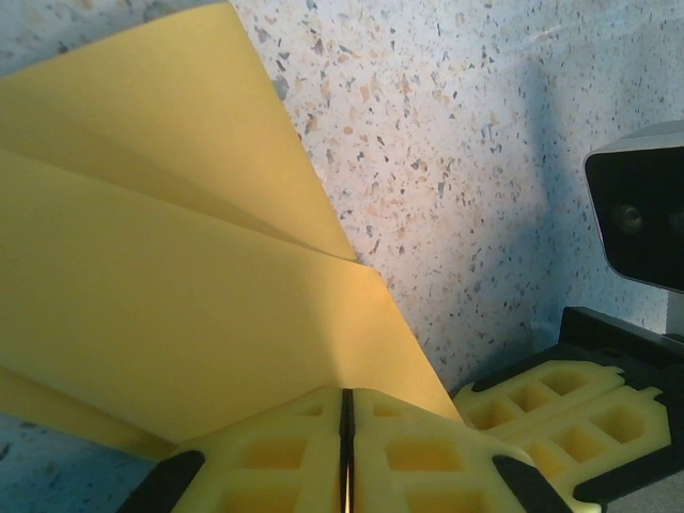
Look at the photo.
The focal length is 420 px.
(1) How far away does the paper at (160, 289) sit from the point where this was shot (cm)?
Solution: 6.5 centimetres.
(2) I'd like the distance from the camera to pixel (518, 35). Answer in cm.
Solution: 13.6 centimetres.
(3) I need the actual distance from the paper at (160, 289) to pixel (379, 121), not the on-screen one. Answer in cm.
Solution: 6.4 centimetres.
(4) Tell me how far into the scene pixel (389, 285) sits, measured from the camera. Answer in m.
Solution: 0.106 metres.
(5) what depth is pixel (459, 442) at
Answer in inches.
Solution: 2.6 inches.
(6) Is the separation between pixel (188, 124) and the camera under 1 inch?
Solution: No.
